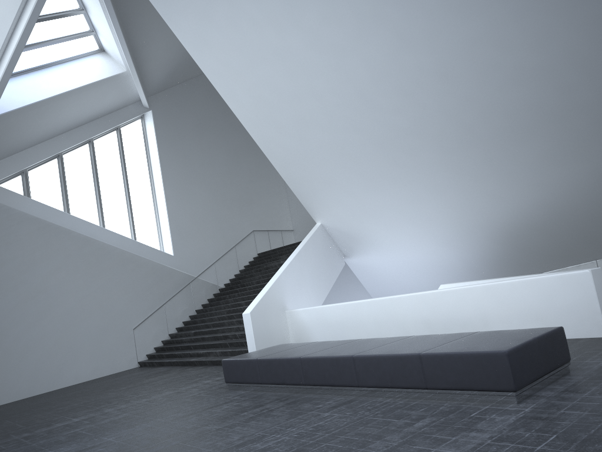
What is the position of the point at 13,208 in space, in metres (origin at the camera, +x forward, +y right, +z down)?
(15.21, -8.39, -0.51)

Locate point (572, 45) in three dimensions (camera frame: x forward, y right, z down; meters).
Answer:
(7.93, 4.14, -2.75)

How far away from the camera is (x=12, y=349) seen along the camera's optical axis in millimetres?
14351

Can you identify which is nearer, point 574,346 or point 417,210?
point 574,346

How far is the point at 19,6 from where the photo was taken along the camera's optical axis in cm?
1125

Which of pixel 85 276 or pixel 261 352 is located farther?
pixel 85 276

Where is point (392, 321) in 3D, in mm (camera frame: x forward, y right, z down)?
(11541, 2024, 2115)

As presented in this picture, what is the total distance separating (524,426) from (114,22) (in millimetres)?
13907

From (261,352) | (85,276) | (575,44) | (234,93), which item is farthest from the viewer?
(85,276)

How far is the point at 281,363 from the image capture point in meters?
8.46

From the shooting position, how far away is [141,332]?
708 inches

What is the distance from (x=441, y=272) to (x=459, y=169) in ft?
19.0

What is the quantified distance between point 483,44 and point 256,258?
1660 centimetres

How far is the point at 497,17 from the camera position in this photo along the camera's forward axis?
8.15 meters

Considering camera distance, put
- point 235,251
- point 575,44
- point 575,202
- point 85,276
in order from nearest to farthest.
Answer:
point 575,44 < point 575,202 < point 85,276 < point 235,251

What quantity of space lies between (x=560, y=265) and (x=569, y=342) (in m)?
5.38

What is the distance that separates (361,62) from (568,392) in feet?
23.6

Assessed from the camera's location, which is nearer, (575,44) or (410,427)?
(410,427)

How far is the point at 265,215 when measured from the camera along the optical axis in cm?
2551

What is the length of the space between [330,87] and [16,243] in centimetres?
1017

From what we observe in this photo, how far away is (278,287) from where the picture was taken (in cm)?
1428

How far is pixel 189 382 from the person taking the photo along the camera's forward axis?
11.6 meters

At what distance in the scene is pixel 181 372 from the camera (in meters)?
13.9
